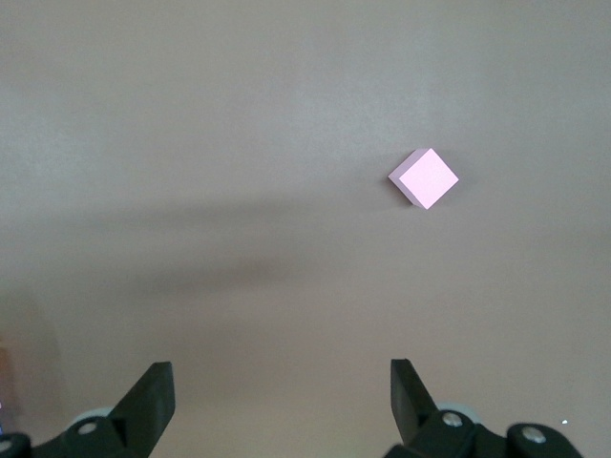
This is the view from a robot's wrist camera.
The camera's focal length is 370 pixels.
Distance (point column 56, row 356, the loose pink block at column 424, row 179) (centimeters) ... 65.0
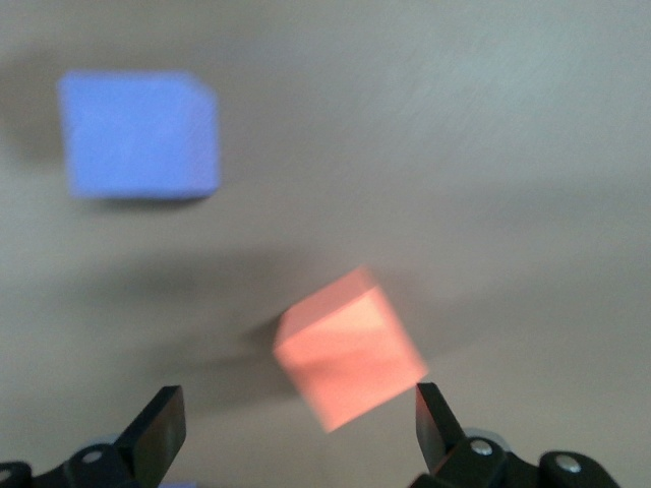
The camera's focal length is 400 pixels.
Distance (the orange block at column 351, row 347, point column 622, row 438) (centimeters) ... 23.9
